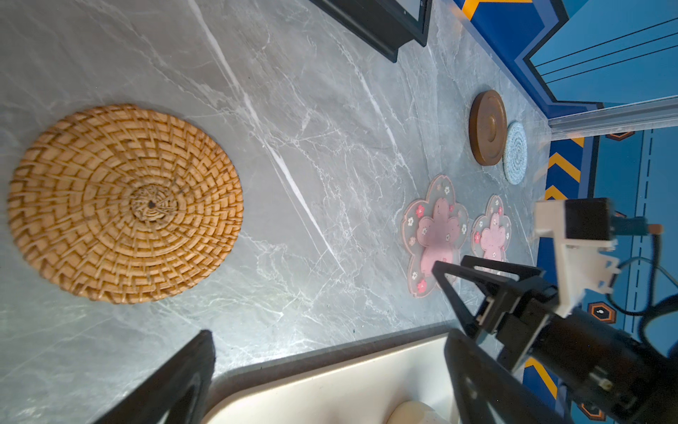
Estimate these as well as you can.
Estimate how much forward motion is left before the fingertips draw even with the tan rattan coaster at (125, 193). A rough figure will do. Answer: That'd be 7 cm.
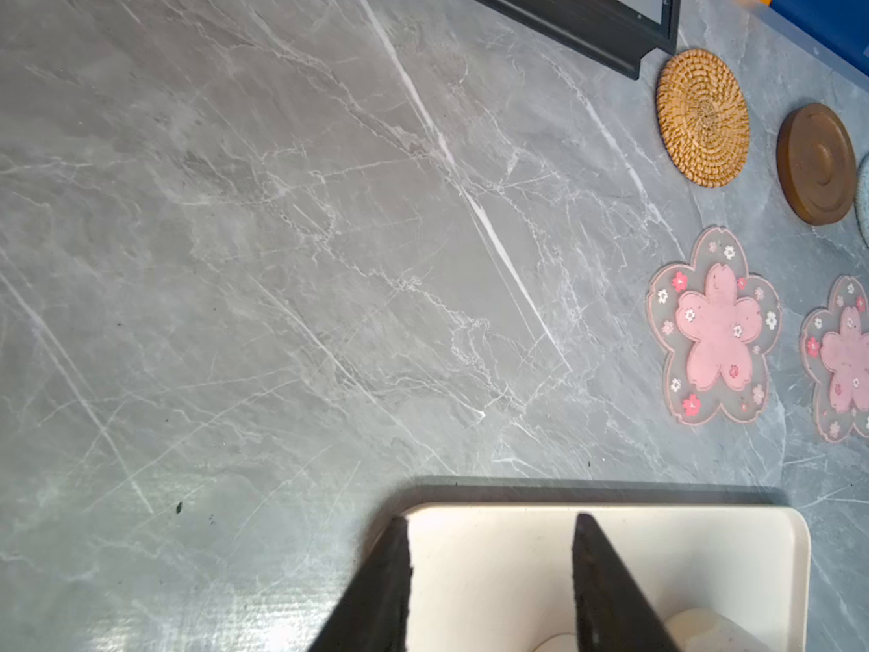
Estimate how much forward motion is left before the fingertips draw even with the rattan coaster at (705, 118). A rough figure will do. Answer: That'd be 32 cm.
